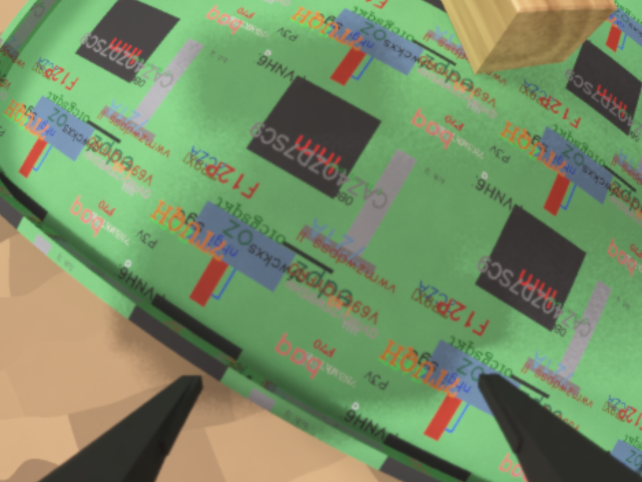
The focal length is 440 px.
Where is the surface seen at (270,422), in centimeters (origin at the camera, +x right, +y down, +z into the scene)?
(-1.6, 5.4, 12.3)

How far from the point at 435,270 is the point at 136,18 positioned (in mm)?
136

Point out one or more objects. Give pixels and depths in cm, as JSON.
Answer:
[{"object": "tray", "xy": [386, 185], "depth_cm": 12.9}]

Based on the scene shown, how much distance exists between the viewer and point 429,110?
0.435 feet

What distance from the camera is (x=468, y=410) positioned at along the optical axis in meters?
0.121

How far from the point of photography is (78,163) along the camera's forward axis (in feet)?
0.426

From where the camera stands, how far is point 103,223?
127 millimetres

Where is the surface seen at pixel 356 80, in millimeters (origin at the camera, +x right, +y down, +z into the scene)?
(11, -51, 134)

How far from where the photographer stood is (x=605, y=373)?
12.2 cm

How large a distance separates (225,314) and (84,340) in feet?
0.165

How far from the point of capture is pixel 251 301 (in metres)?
0.125

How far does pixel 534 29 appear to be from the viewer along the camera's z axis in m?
0.107

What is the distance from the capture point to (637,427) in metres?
0.119
